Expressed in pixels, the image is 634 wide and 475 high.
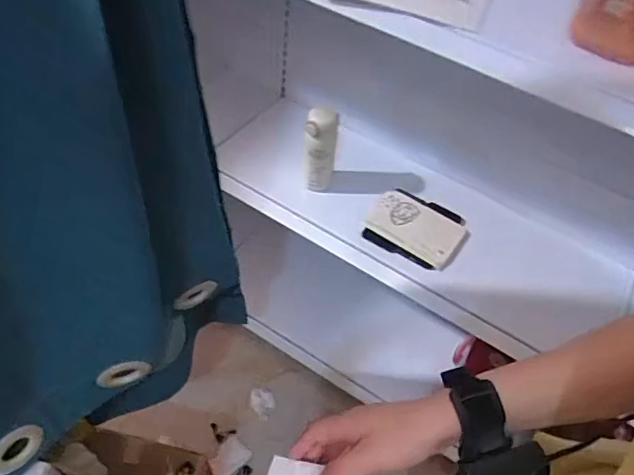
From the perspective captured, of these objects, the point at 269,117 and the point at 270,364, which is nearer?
the point at 269,117

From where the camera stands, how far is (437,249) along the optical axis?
981 millimetres

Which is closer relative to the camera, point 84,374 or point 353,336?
point 84,374

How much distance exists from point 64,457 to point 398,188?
823 mm

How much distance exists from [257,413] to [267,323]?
23.5cm

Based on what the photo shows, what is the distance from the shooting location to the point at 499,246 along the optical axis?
984 millimetres

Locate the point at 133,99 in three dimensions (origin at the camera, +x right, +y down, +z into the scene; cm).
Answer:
(-20.3, -15.3, 55.6)

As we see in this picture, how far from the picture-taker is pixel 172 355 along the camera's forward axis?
88.0cm

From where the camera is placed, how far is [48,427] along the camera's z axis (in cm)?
71.8

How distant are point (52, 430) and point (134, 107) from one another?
1.598 feet

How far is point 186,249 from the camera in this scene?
0.76 meters

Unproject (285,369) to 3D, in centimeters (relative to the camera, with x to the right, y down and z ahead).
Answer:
(-9.2, 38.0, 144.1)

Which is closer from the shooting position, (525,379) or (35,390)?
(525,379)

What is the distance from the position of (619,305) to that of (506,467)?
76.3 centimetres

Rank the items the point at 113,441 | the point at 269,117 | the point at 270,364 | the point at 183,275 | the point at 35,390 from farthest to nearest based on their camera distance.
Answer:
1. the point at 270,364
2. the point at 269,117
3. the point at 113,441
4. the point at 183,275
5. the point at 35,390

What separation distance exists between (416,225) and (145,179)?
55.7 centimetres

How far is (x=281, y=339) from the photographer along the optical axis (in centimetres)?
136.2

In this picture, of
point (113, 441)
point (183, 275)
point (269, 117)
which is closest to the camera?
point (183, 275)

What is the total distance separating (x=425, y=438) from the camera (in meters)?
0.38

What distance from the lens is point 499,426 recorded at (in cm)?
38.7

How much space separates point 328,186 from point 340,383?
0.54 meters

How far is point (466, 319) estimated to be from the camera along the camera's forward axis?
0.91 m

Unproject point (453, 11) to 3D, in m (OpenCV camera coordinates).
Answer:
(0.203, -0.337, 0.750)
